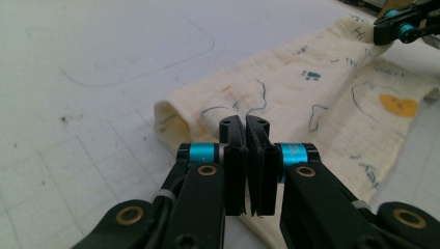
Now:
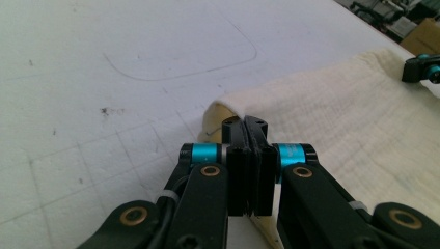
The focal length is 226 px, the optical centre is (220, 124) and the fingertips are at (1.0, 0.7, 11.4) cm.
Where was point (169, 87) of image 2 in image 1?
[126, 88]
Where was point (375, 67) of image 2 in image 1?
[343, 36]
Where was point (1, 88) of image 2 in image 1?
out of view
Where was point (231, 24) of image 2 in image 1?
[187, 21]
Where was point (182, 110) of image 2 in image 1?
[140, 107]
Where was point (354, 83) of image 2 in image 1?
[324, 58]
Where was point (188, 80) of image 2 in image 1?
[145, 79]
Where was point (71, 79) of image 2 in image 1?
[29, 96]
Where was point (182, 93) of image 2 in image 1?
[139, 92]
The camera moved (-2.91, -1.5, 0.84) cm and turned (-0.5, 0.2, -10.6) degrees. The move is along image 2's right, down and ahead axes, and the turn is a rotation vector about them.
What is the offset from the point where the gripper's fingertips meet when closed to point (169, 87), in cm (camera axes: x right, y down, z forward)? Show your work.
Same point in image 1: (126, 88)
Lens distortion: small
Without the rotation = (126, 88) rotated by (0.5, -0.2, 10.6) degrees = (133, 69)
Shift in x = 133 - 169 = -36 px
Pixels from centre = 133 - 220 = -87 px
Depth = (focal length × move right - pixels from centre × move ahead) / shift = (226 × (-2.91) - (-87) × 0.84) / (-36) = (-657.66 - (-73.08)) / (-36) = -584.58 / (-36) = 16.2 cm
Right of the camera = (x - centre x) × depth / focal length = (169 - 220) × 16.2 / 226 = -3.7 cm
Down from the camera = (y - centre y) × depth / focal length = (87 - 124) × 16.2 / 226 = -2.7 cm
Offset = (right, down, depth) - fingertips = (-3.7, -2.7, 16.2) - (1.0, 0.7, 11.4) = (-4.7, -3.4, 4.8) cm
Is that point where the fingertips would close? no
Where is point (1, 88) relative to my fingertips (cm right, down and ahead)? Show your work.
Same point in image 1: out of view, so can't triangulate
Estimated depth ≈ 12.3 cm
Right of the camera = (x - centre x) × depth / focal length = (1 - 220) × 12.3 / 226 = -11.9 cm
Down from the camera = (y - centre y) × depth / focal length = (88 - 124) × 12.3 / 226 = -2.0 cm
Offset = (right, down, depth) - fingertips = (-11.9, -2.0, 12.3) - (1.0, 0.7, 11.4) = (-12.9, -2.7, 0.9) cm
Is that point where the fingertips would close? no
